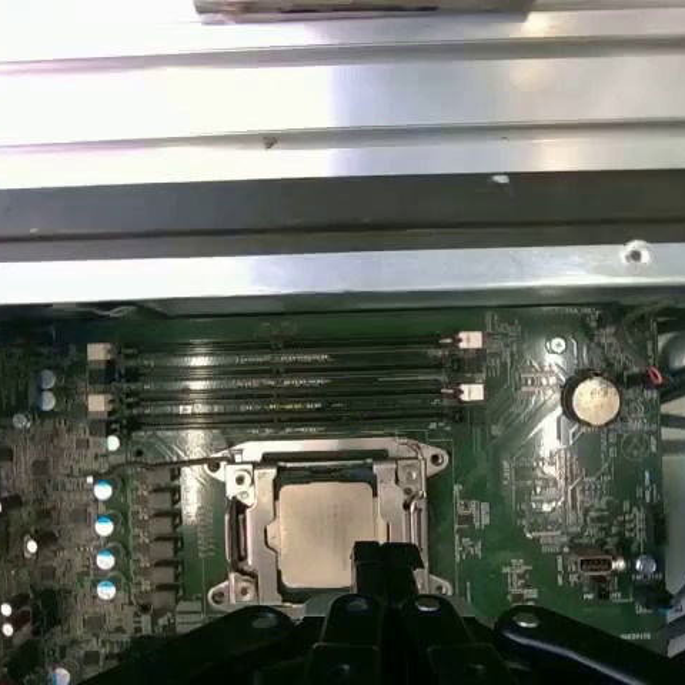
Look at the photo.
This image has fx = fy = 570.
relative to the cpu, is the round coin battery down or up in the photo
up
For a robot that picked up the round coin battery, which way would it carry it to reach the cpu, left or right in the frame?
left
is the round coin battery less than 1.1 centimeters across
no
